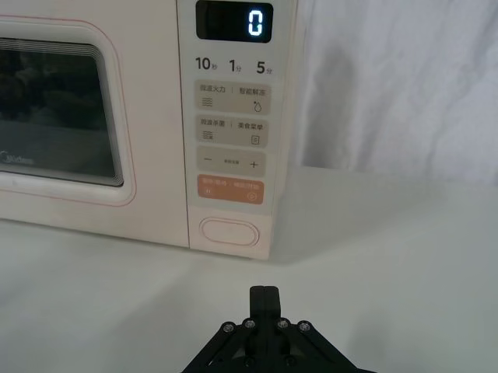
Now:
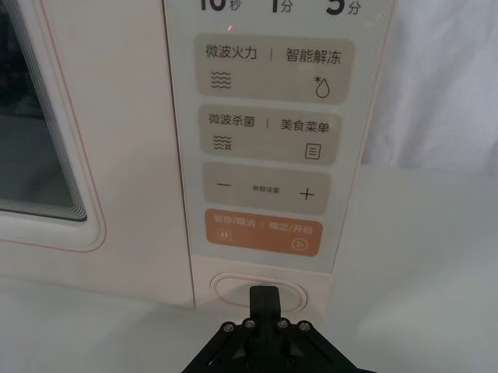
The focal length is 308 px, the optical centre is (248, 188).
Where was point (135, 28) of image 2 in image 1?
[165, 75]
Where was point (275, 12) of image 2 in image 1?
[233, 71]
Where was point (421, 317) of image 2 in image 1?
[340, 259]
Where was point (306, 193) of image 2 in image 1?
[253, 164]
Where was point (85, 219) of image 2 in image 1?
[122, 184]
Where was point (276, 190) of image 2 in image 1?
[237, 162]
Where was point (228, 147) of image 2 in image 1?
[210, 137]
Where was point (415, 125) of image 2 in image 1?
[365, 138]
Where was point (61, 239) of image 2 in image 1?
[105, 198]
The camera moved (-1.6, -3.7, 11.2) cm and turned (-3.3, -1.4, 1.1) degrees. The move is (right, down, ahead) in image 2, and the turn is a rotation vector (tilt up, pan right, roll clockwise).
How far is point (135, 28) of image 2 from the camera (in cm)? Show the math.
In image 1: (165, 75)
Lens distortion: small
Without the rotation = (165, 75) rotated by (3.3, 1.4, -1.1) degrees = (169, 57)
Shift in x = 169 - 135 = 34 px
Pixels from centre = 169 - 248 = -79 px
Depth = (focal length · move right - pixels from centre · move ahead) / shift = (308 · (-1.6) - (-79) · 11.2) / 34 = (-492.8 - (-884.8)) / 34 = 392 / 34 = 11.5 cm
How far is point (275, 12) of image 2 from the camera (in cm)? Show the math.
In image 1: (233, 71)
Lens distortion: small
Without the rotation = (233, 71) rotated by (3.3, 1.4, -1.1) degrees = (238, 51)
Shift in y = 51 - 12 = 39 px
Pixels from centre = 51 - 188 = -137 px
Depth = (focal length · move down - pixels from centre · move ahead) / shift = (308 · (-3.7) - (-137) · 11.2) / 39 = (-1139.6 - (-1534.4)) / 39 = 394.8 / 39 = 10.1 cm
